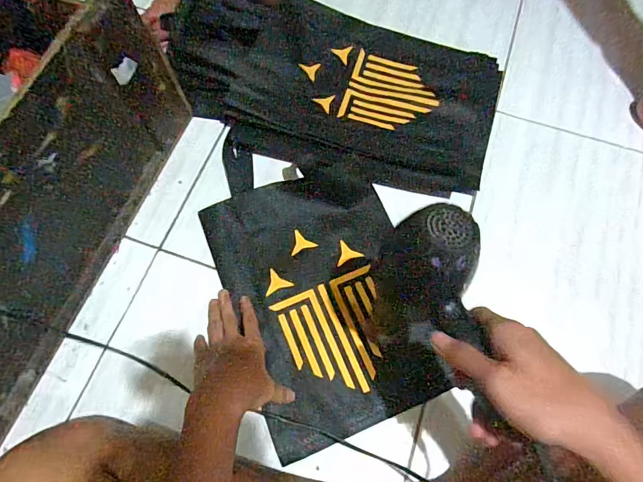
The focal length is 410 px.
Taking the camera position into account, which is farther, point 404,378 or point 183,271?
point 183,271

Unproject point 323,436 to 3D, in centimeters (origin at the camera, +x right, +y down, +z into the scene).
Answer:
(0.2, 23.4, 50.1)

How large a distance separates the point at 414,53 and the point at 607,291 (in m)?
0.472

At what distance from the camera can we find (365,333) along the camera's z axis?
0.540 metres

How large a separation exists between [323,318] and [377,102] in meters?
0.355

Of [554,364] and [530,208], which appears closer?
[554,364]

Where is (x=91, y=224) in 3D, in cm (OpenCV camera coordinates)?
(-29.9, -2.2, 54.4)

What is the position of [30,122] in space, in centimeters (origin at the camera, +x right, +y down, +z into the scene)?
(-29.7, -12.1, 42.5)

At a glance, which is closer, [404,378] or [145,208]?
[404,378]

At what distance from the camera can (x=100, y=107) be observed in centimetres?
49.7

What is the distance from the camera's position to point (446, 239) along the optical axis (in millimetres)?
336

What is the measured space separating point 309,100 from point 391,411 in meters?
0.470

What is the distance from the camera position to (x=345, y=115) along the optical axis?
2.125 ft

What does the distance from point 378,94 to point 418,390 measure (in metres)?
0.452

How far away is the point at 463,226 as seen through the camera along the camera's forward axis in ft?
1.119

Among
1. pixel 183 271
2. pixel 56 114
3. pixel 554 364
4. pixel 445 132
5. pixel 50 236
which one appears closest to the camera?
pixel 554 364

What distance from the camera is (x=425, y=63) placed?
68.2 cm

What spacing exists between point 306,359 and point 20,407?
0.351 metres

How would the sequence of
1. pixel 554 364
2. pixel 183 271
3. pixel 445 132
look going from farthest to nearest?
pixel 445 132 → pixel 183 271 → pixel 554 364

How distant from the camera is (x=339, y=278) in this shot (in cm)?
56.2

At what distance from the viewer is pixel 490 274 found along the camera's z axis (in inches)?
22.80

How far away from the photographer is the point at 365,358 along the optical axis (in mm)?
529

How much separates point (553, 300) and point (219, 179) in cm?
50.7
